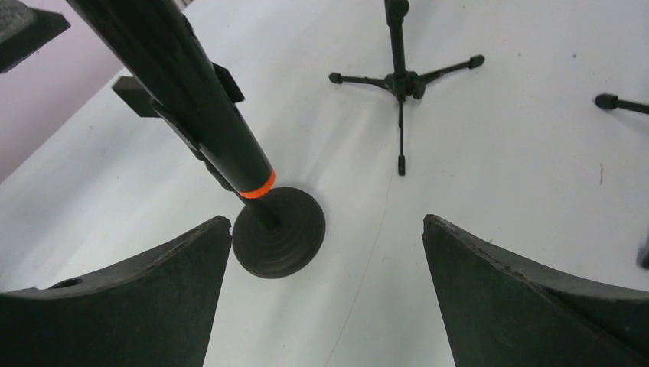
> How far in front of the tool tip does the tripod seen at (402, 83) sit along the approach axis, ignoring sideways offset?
10.7 in
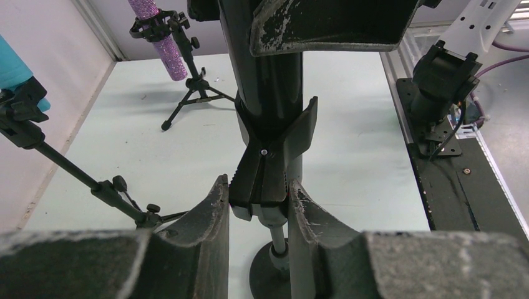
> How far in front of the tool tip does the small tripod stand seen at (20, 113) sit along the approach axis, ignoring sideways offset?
3.5 in
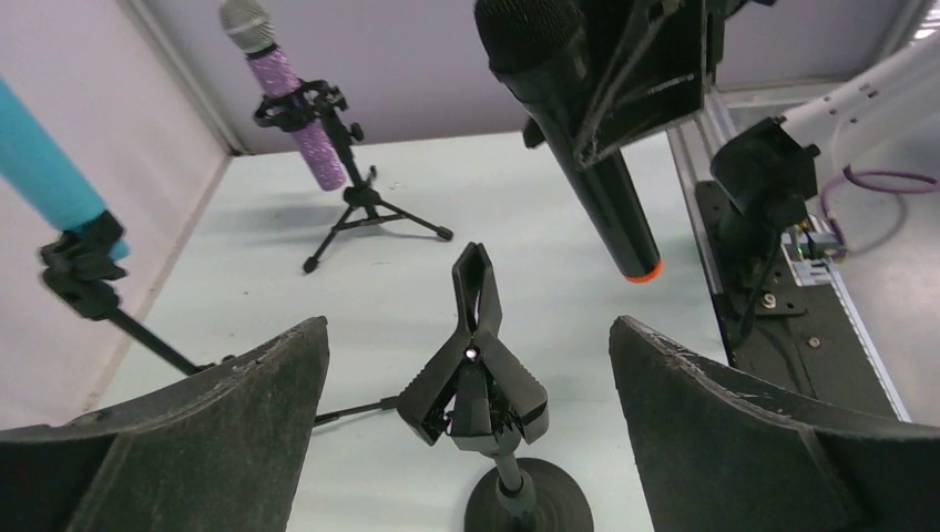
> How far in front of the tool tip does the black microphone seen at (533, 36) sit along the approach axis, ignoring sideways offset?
5.3 in
